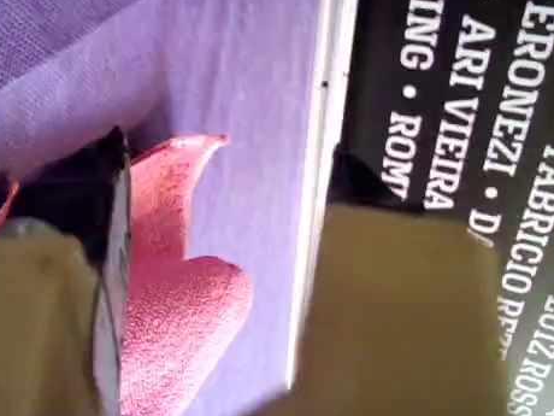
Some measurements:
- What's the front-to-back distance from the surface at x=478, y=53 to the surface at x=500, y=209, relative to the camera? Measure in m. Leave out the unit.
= 0.079
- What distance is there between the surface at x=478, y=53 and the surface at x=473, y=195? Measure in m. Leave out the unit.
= 0.139
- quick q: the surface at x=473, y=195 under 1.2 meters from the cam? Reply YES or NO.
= YES.
